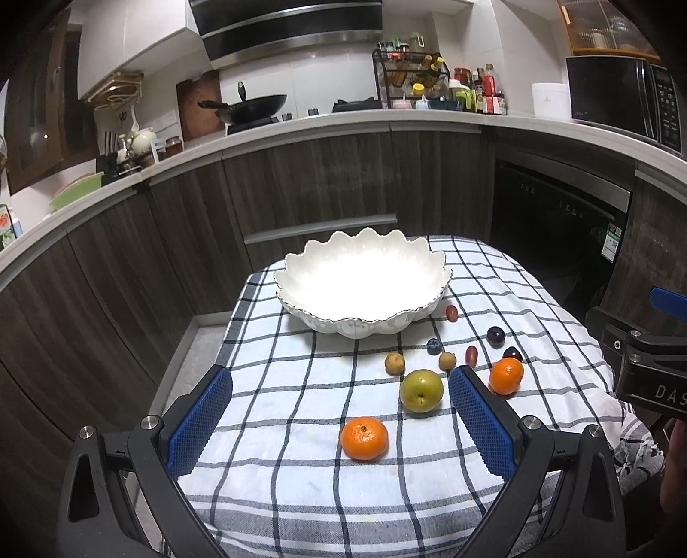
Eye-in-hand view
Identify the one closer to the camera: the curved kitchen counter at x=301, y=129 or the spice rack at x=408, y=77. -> the curved kitchen counter
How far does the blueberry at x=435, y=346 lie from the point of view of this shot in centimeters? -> about 32.9 cm
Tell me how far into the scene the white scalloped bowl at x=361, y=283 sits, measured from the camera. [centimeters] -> about 48.7 cm
